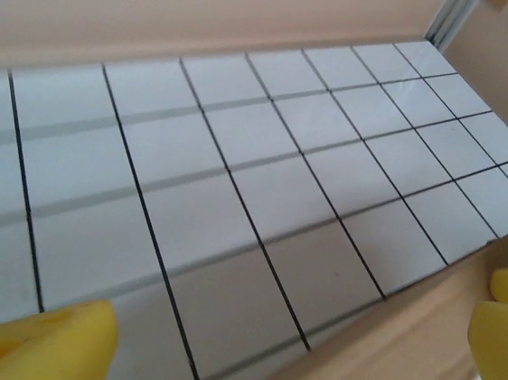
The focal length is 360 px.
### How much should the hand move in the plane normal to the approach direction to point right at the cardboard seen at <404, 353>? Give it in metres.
To center the cardboard seen at <404, 353> on the tool axis, the gripper moves 0.059 m to the right and 0.085 m down.

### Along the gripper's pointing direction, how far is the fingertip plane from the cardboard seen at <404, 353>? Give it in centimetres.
About 5.8 cm along the axis.

